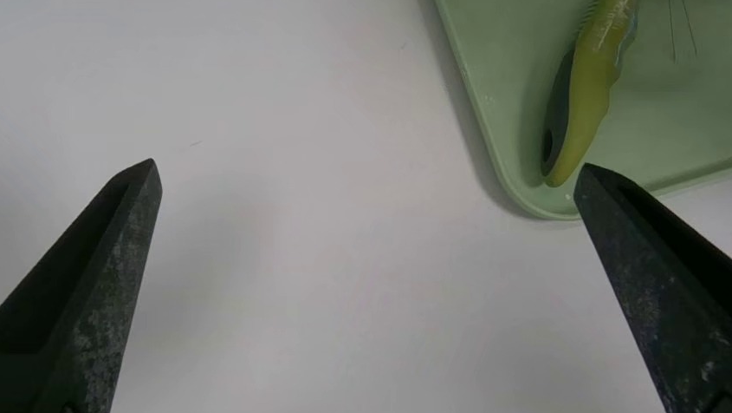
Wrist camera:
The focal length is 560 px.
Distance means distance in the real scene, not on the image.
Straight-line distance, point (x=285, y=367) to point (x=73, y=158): 151 mm.
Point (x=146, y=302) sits 267 mm from the camera.
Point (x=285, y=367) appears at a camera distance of 269 mm.
